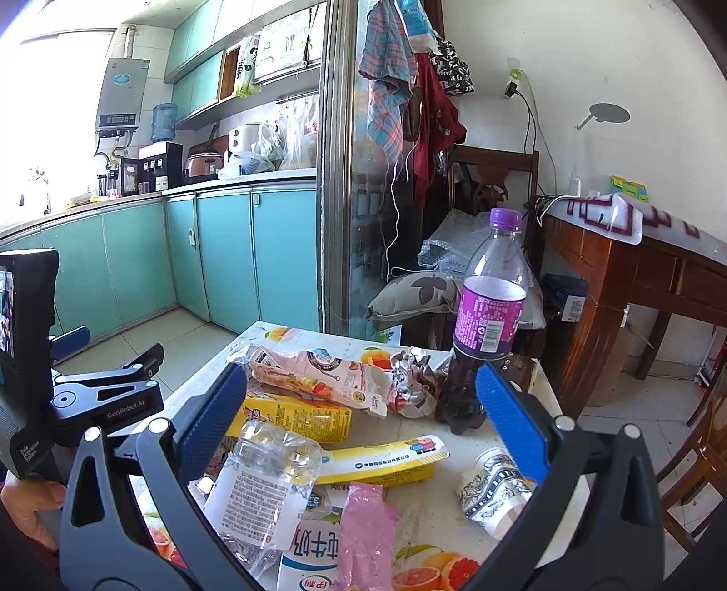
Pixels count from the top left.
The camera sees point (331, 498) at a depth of 17 cm.
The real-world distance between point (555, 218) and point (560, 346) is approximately 47 cm.
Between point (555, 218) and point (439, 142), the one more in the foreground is point (555, 218).
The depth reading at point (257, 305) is 112 cm.
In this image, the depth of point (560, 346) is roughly 79 cm.
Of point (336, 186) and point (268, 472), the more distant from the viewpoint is point (336, 186).
